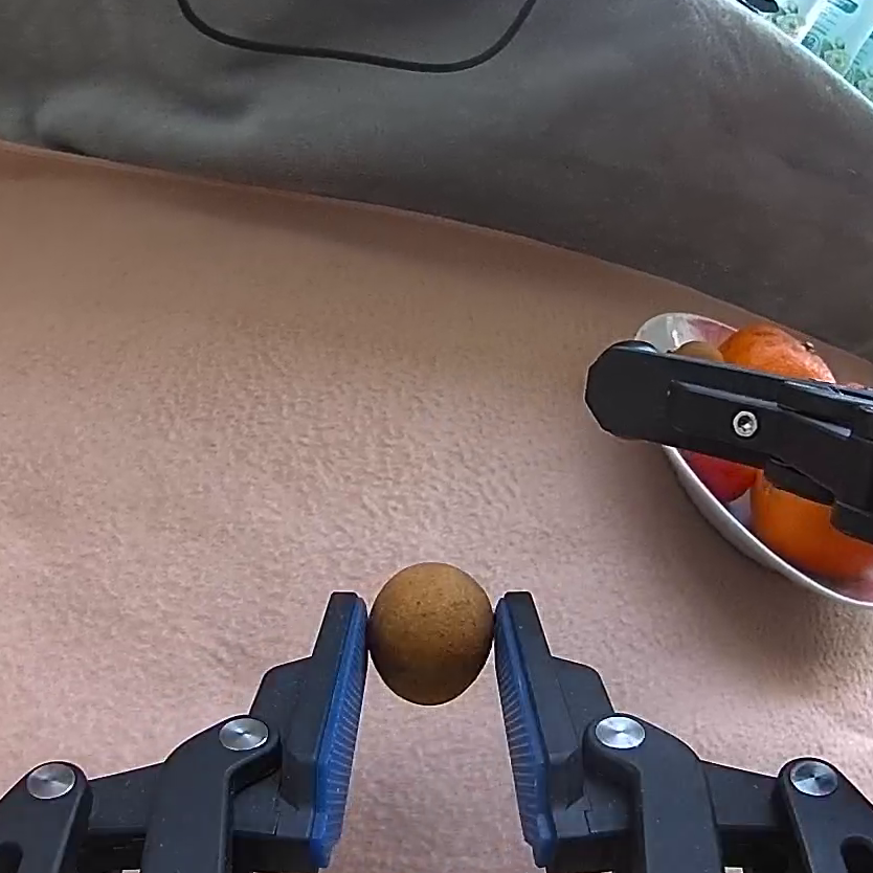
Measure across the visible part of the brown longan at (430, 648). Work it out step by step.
True size ≈ 2.8 cm
Opposite edges: (430, 563), (430, 706)
Size in the image = 706 - 563 = 143 px
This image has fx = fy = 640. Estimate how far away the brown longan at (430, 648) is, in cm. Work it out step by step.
Distance = focal length × true size / size in the image = 640 × 2.8 / 143 = 12.5 cm
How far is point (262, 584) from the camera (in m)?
0.170
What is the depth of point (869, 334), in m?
0.438
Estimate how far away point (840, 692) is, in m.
0.208
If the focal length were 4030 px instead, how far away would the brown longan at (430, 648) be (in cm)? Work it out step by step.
Distance = focal length × true size / size in the image = 4030 × 2.8 / 143 = 78.9 cm
